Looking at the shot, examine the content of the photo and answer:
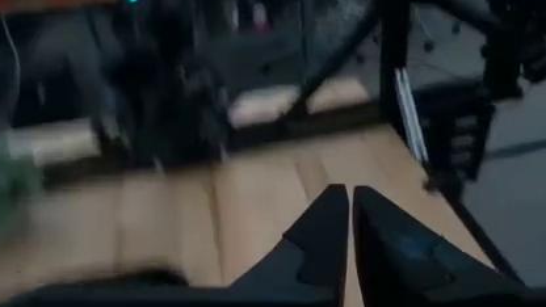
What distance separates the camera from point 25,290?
57.8 centimetres

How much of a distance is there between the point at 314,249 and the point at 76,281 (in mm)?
585

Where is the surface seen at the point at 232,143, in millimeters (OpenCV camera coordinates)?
(-70, -19, 781)

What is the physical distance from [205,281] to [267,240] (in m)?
0.097

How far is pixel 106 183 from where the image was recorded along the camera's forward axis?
74.0 centimetres

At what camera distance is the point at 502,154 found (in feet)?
6.560

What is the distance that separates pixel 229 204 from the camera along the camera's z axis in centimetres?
66.7

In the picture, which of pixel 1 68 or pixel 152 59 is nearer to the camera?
pixel 152 59

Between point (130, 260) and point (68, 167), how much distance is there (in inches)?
10.01

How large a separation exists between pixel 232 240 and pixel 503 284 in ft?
1.851

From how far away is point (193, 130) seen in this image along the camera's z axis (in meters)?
0.718

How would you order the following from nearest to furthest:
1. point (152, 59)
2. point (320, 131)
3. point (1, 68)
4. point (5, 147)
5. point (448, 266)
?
point (448, 266)
point (152, 59)
point (5, 147)
point (320, 131)
point (1, 68)

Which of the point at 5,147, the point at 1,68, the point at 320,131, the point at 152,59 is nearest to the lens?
the point at 152,59

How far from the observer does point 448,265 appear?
63mm

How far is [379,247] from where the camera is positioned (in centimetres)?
7.9

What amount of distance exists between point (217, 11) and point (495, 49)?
2.275 m

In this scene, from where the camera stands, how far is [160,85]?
1.704 ft

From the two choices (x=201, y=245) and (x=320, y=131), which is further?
(x=320, y=131)

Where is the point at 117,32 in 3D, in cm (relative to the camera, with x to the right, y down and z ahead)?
(-19.6, -15.5, 55.7)

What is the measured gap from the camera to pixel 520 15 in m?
0.685

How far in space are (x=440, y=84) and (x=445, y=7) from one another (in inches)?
6.46

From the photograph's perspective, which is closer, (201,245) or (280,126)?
(201,245)

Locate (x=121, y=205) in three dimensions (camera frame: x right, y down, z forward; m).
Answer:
(-0.233, 0.080, 0.691)
